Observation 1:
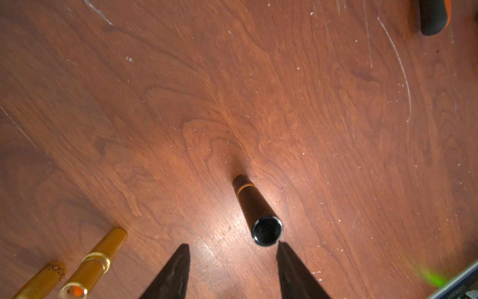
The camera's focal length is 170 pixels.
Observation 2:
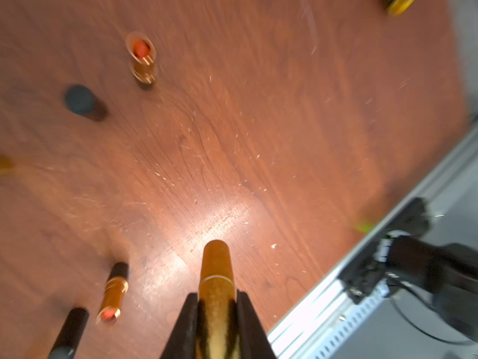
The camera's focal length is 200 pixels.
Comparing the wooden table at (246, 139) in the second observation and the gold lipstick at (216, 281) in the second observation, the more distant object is the wooden table.
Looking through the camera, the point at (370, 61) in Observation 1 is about 18.1 centimeters away.
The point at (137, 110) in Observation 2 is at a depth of 19.3 centimeters.
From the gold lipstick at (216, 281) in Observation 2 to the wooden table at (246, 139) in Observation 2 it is 18.2 centimeters.
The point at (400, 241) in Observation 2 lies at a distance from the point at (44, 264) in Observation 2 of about 47.6 centimeters.
